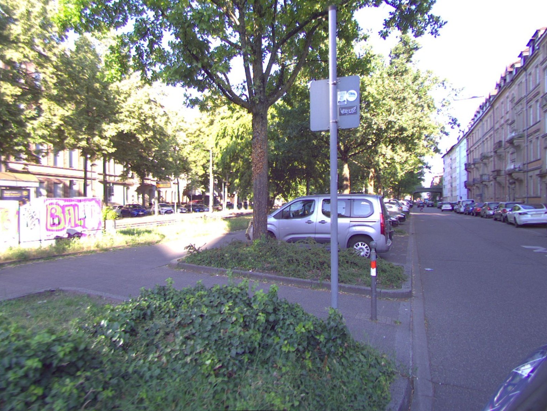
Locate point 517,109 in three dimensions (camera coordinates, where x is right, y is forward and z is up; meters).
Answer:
(30.18, 44.20, 11.50)

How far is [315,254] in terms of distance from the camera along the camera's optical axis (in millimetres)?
7388

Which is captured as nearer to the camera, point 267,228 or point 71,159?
point 267,228

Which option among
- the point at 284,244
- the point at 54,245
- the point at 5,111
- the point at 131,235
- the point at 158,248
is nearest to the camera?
the point at 284,244

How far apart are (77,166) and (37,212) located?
35903mm

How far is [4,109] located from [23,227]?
1150cm

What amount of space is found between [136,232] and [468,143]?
86.6m

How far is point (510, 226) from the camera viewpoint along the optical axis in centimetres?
2174

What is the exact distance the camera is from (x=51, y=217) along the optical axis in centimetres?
889

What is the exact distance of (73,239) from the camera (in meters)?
9.15

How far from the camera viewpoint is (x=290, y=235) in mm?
9993

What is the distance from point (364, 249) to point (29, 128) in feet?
57.2

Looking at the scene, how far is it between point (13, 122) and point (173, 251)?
13920 millimetres

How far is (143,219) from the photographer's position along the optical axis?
87.2ft

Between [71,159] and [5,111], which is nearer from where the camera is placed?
[5,111]

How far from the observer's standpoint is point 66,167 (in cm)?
3790

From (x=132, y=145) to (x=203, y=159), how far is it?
15.1 meters

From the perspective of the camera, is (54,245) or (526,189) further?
(526,189)

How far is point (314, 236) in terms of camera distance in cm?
824

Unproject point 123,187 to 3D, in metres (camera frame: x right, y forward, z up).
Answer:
(-22.01, 48.37, 2.53)

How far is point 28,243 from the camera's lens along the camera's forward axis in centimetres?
834

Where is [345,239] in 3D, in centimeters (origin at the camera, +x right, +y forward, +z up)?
(193, 941, -89)

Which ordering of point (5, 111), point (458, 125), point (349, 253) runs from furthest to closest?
point (458, 125) → point (5, 111) → point (349, 253)
